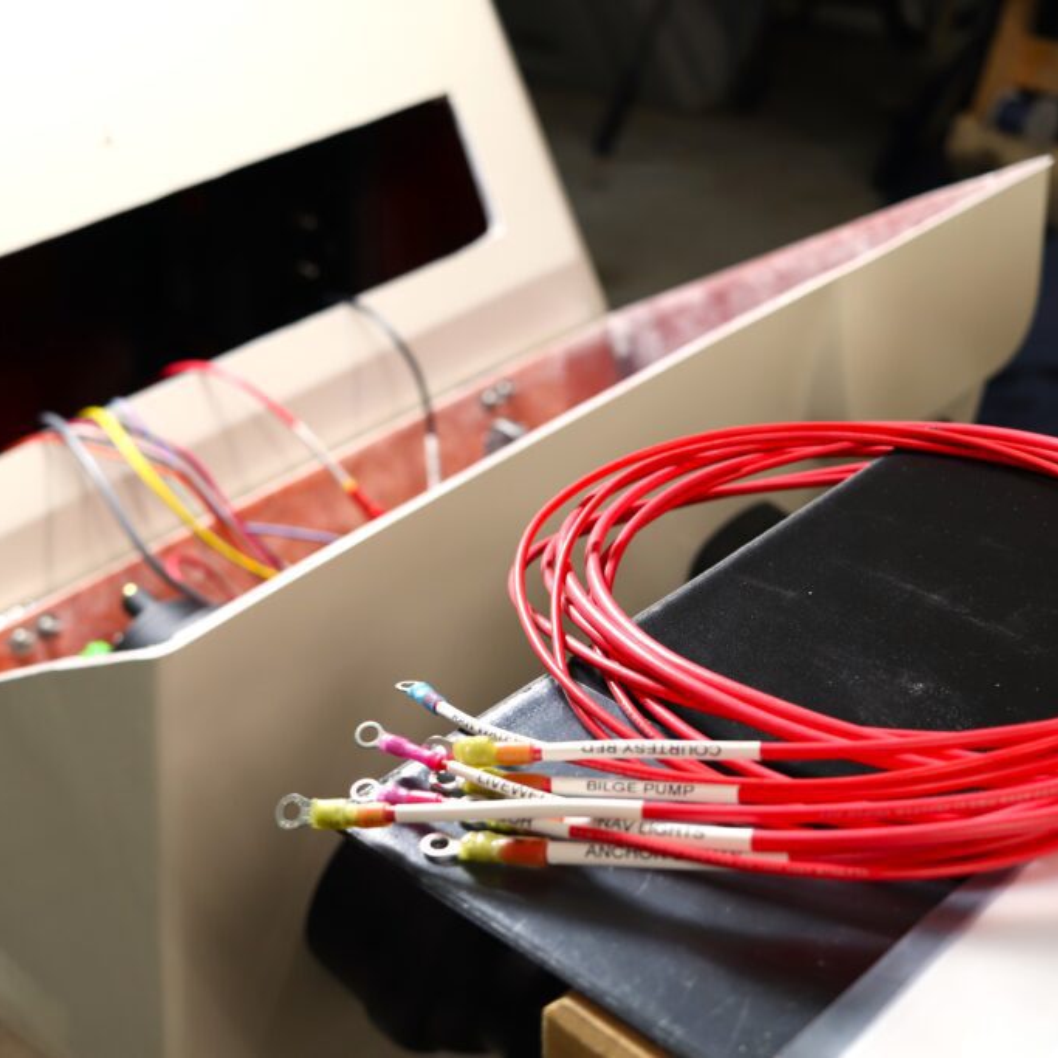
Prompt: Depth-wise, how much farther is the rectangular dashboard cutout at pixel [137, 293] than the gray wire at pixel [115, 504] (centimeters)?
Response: ~17.2 centimeters

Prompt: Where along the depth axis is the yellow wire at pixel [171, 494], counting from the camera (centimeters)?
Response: ~112.8 centimeters

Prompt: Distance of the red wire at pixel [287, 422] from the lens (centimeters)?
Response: ~119.8 centimeters

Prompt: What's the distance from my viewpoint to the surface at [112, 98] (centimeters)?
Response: ~114.2 centimeters

